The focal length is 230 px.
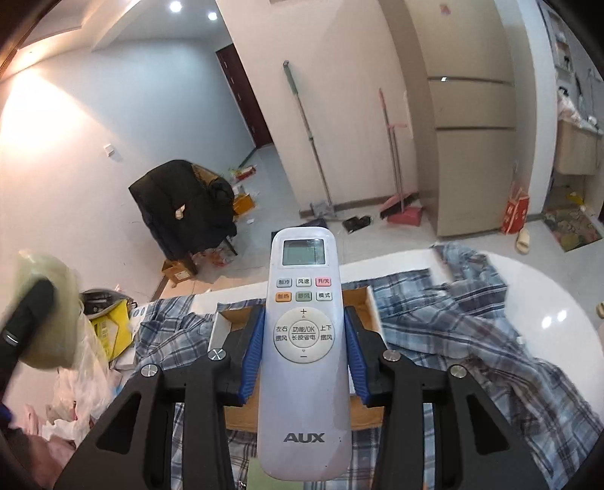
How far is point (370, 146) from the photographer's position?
1.365 metres

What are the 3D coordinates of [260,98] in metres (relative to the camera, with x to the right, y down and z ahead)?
(-0.260, -0.981, 1.240)

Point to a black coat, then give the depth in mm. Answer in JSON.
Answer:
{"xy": [185, 211], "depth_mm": 1280}

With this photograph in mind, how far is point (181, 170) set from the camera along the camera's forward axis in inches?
47.35

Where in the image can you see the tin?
[62,333]

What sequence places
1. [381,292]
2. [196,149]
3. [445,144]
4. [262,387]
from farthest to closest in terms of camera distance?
[196,149] > [445,144] > [381,292] > [262,387]

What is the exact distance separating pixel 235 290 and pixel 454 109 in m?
1.117

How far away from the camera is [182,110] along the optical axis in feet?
7.083

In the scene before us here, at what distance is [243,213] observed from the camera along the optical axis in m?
2.241

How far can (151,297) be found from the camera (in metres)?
1.645

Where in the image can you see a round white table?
(559,313)

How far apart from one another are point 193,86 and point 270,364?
11.517 feet

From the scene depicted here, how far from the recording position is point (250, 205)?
7.364 ft

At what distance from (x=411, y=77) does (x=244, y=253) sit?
164.5cm

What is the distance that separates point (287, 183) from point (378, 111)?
4.574 feet

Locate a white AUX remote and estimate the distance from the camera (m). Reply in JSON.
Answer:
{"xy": [303, 351], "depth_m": 0.096}

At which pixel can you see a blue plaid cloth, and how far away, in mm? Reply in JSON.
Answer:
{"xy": [472, 339], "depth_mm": 197}

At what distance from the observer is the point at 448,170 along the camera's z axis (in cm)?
93.8

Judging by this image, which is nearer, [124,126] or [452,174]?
[452,174]

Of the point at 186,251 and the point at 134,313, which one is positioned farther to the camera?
the point at 186,251

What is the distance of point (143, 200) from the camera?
117.2 centimetres

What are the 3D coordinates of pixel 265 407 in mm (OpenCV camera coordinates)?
(-15, 66, 82)
